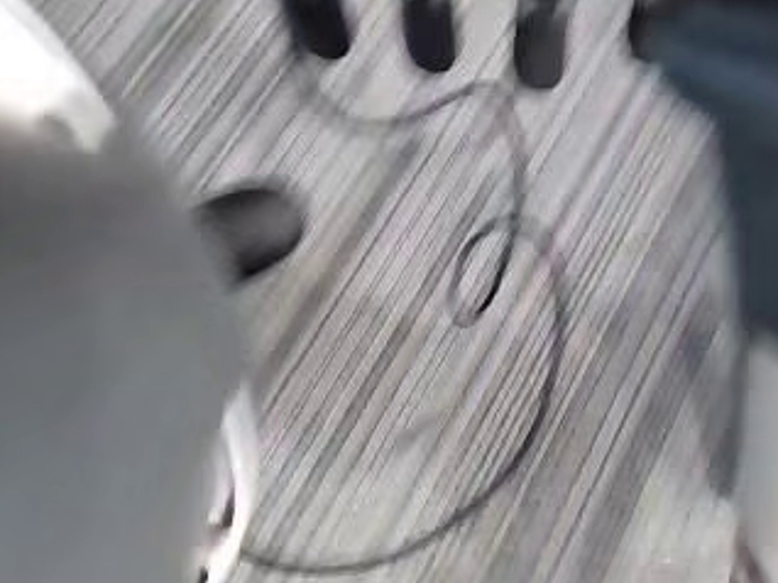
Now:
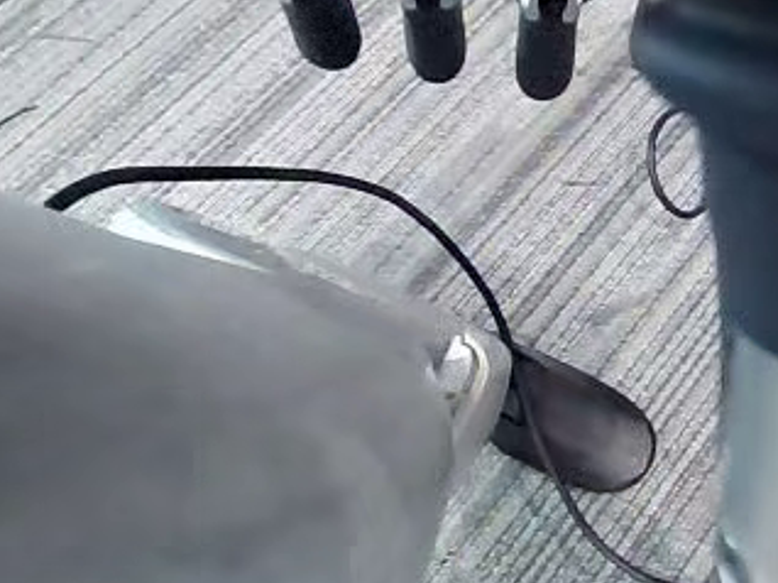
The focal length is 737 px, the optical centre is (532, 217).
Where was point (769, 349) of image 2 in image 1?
on the gripper
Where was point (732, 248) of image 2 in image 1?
on the gripper
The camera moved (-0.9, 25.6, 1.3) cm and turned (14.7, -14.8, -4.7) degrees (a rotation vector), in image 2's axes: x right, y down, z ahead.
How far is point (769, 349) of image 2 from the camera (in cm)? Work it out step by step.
Match in image 1: it moves with the camera, so can't triangulate
Depth by eye ≈ 7.6 cm
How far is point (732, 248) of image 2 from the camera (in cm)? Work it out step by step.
Match in image 1: it moves with the camera, so can't triangulate
Depth by eye ≈ 7.0 cm
